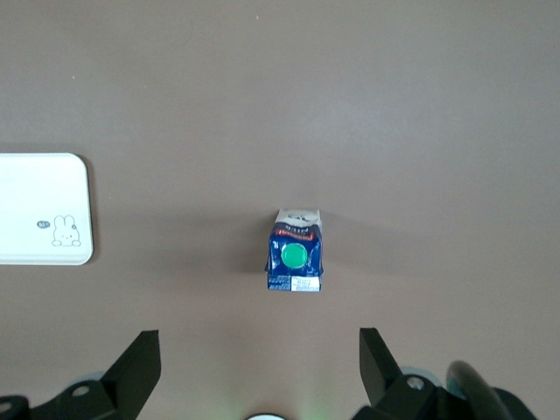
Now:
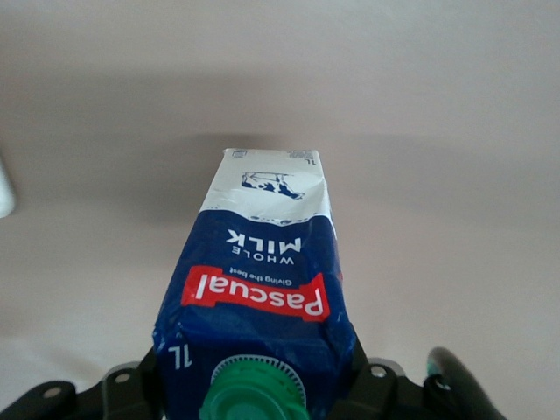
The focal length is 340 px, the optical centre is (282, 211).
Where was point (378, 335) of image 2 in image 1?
[350, 371]
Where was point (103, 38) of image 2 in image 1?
[172, 155]
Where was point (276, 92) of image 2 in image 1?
[268, 184]
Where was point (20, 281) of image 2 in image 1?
[81, 317]
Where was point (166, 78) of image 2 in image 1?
[204, 176]
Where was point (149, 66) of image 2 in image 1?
[195, 170]
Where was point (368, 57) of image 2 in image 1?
[322, 165]
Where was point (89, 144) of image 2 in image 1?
[152, 216]
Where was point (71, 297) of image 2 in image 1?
[114, 331]
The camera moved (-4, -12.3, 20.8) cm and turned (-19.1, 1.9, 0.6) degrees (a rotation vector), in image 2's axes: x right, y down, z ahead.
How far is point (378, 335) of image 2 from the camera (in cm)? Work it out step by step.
In image 1: (350, 371)
Lens distortion: small
With the camera's turn undone = (350, 371) rotated by (19.1, -1.9, -0.6) degrees = (334, 246)
Shift in y = 246 - 335 = -89 px
Pixels from centre = 246 - 211 = 35 px
Depth = (focal length * move down - pixels from centre * move ahead) / shift = (340 * (-12.3) - 35 * 20.8) / (-89) = (-4182 - 728) / (-89) = -4910 / (-89) = 55.2 cm
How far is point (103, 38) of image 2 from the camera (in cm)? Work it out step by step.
In image 1: (172, 155)
Lens distortion: small
With the camera's turn undone = (172, 155) rotated by (19.1, -1.9, -0.6) degrees = (144, 27)
Shift in x = 144 - 103 = 41 px
Pixels from centre = 144 - 282 = -138 px
Depth = (focal length * move right - pixels from centre * move ahead) / shift = (340 * (-4) - (-138) * 20.8) / 41 = (-1360 - (-2870.4)) / 41 = 1510.4 / 41 = 36.8 cm
